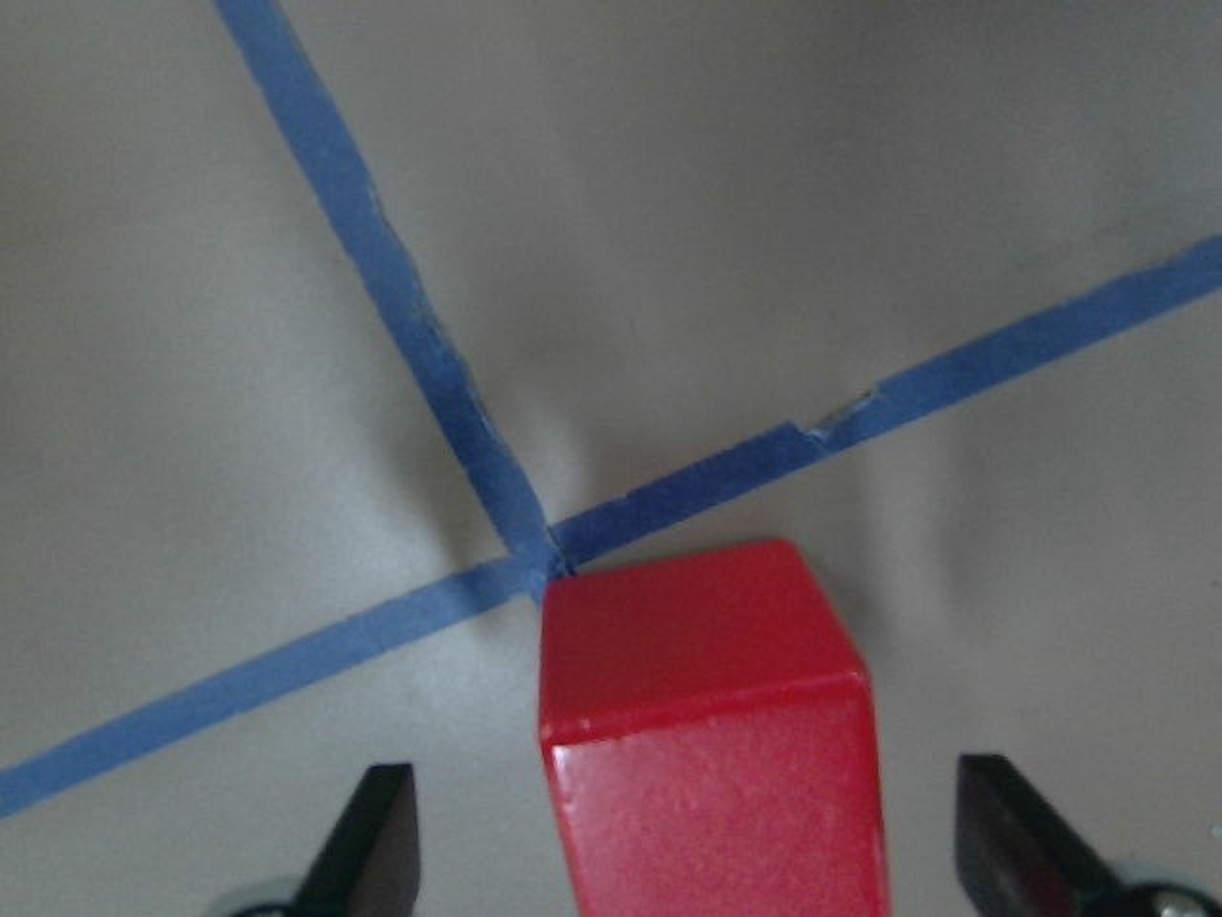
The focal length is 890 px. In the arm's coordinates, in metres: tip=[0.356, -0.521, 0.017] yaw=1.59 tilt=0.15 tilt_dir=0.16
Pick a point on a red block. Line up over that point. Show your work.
Red block: pixel (707, 711)
Where the gripper would land: (680, 778)
Offset right in the image ≈ 0.002 m
Offset up in the image ≈ 0.029 m
Image right, in the arm's axes = (cos(yaw), sin(yaw)) = (cos(1.59), sin(1.59)) = (-0.019, 1.000)
Image up, in the arm's axes = (-sin(yaw), cos(yaw)) = (-1.000, -0.019)
Move = offset right × image right + offset up × image up = 0.002 × (-0.019, 1.000) + 0.029 × (-1.000, -0.019) = (-0.029, 0.001) m
New position = tip + move = (0.356, -0.521) + (-0.029, 0.001) = (0.327, -0.520) m
Length of the move = √((-0.029)² + 0.001²) = 0.029 m
Lined up before the move (within 0.02 m)? 0.029 ≥ 0.02, so no
